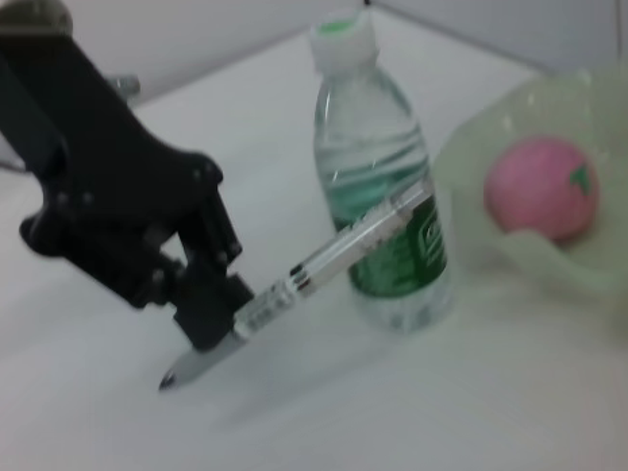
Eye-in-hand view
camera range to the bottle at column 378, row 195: 16.9in
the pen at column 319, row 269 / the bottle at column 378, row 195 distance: 2.5in
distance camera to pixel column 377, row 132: 16.4in
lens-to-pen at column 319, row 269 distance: 15.2in
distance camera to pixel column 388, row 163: 16.6in
